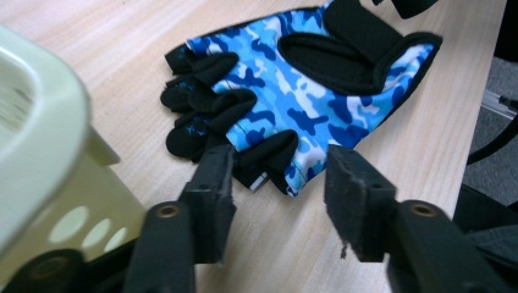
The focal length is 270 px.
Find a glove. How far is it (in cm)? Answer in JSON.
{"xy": [292, 82], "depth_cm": 13.5}
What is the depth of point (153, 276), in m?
0.046
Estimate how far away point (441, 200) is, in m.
0.129
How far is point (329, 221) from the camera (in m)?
0.120
